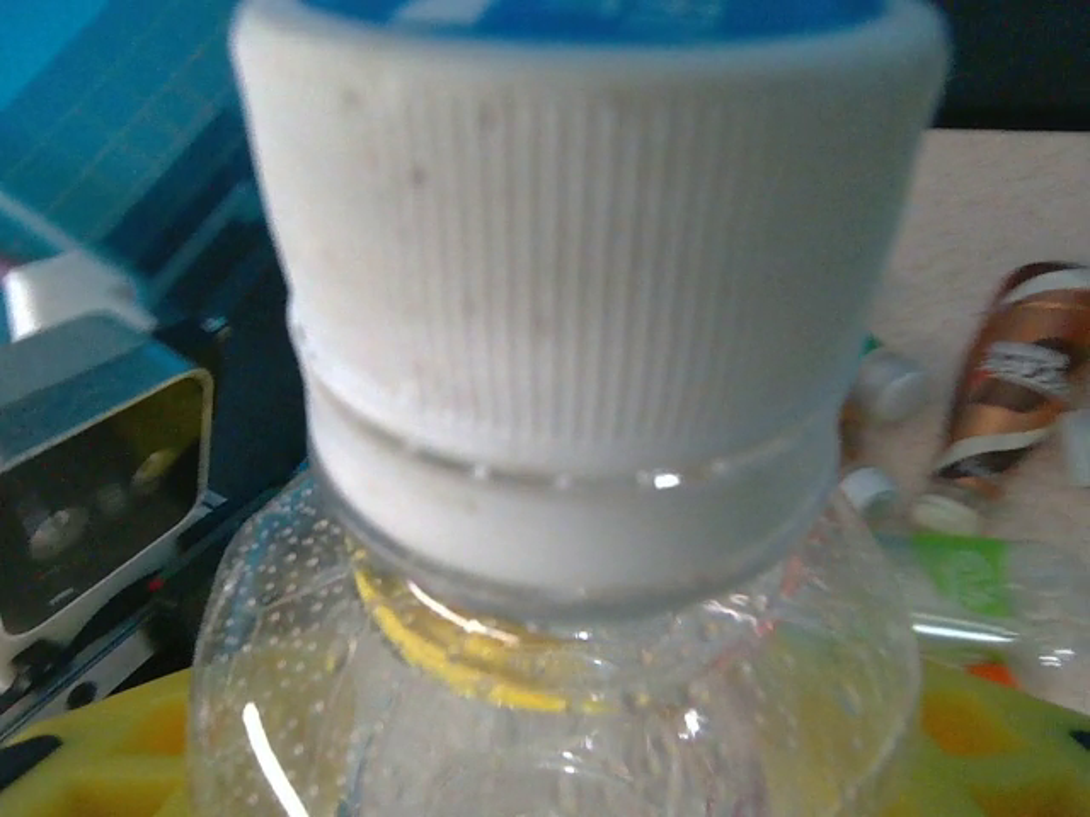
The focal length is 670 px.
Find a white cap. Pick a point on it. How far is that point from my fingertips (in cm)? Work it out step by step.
Where the fingertips would meet: at (557, 662), depth ~ 9.3 cm
White cap: at (869, 489), depth ~ 37.2 cm
Forward = object depth - fingertip depth = 37.2 - 9.3 = 27.9 cm
Right of the fingertips ~ 17.9 cm
Down from the fingertips ~ 0.7 cm
Straight-line distance = sqrt(forward**2 + right**2 + down**2) = sqrt(27.9**2 + 17.9**2 + 0.7**2) = 33.2 cm
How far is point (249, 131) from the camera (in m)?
0.65
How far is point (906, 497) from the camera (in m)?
0.38
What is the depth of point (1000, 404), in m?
0.36
